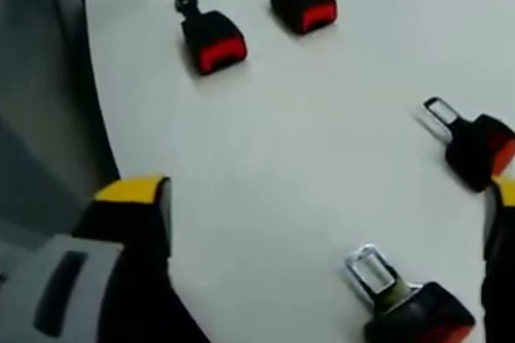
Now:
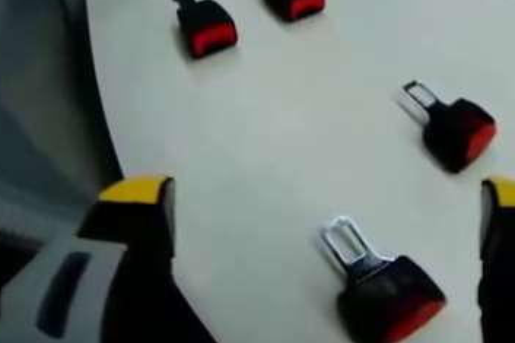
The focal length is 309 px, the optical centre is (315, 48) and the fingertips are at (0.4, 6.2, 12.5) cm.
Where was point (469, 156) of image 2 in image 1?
[493, 174]
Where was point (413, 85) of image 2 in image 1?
[434, 101]
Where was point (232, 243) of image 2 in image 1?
[251, 272]
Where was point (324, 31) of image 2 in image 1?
[336, 43]
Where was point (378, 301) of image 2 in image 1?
[406, 327]
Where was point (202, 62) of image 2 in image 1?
[210, 78]
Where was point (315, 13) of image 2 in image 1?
[327, 25]
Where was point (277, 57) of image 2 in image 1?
[288, 72]
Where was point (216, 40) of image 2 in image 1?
[225, 55]
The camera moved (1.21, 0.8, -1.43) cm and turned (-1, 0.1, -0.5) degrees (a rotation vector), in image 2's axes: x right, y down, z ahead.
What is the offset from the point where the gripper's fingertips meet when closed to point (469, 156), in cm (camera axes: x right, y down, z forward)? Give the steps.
Match in image 1: (493, 174)
Lens distortion: too large to triangulate
Estimated depth ≈ 19.4 cm
Right of the camera ≈ 11.1 cm
Down from the camera ≈ 7.9 cm
From the fingertips = (right, down, depth) - fingertips = (11.1, 7.9, 19.4) - (0.4, 6.2, 12.5) = (10.7, 1.7, 6.9) cm
Would the fingertips close on that exact spot? no
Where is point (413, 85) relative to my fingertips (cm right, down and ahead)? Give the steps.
Match in image 1: (434, 101)
Lens distortion: too large to triangulate
Estimated depth ≈ 25.7 cm
Right of the camera ≈ 8.5 cm
Down from the camera ≈ 3.2 cm
From the fingertips = (right, down, depth) - fingertips = (8.5, 3.2, 25.7) - (0.4, 6.2, 12.5) = (8.1, -3.0, 13.2) cm
Would the fingertips close on that exact spot? no
